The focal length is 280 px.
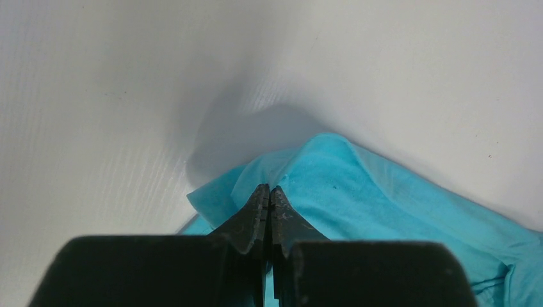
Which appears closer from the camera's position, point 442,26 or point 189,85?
point 189,85

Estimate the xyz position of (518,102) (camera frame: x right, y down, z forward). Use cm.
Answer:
(21.8, -4.8, 24.2)

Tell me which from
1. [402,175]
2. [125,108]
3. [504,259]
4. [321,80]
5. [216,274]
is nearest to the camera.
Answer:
[216,274]

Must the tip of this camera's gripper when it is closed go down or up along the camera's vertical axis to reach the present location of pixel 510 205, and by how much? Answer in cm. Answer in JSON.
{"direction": "down", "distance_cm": 3.2}

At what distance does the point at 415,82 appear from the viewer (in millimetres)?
217

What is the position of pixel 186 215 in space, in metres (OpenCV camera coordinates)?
(-0.068, 0.046, 0.214)

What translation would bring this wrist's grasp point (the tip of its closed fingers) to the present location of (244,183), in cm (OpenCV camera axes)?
(-1.9, 0.1, 5.2)

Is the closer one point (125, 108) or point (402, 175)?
point (125, 108)

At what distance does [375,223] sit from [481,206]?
118 mm

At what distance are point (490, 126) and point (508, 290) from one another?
0.628 ft

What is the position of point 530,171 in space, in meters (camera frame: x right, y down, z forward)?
(0.255, 0.015, 0.270)

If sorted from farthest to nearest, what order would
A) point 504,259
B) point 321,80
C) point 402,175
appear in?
1. point 504,259
2. point 402,175
3. point 321,80

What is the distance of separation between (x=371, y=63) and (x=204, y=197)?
0.524ft

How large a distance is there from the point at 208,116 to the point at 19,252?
0.17 m

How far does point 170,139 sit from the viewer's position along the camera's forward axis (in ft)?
0.64

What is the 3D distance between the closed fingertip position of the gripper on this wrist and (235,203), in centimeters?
6.6

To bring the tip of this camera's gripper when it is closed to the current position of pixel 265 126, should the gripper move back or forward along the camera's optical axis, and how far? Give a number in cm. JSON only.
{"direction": "forward", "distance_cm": 5.6}

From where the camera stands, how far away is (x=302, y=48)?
0.19m

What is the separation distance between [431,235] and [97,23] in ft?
1.05

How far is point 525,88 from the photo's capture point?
9.41 inches

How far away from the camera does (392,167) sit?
0.753 ft

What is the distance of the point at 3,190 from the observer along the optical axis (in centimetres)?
18.4

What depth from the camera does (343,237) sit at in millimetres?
240

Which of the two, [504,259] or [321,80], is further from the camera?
[504,259]

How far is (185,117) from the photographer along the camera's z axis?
0.19 meters

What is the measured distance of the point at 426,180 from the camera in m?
0.24

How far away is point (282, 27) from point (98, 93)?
0.13 m
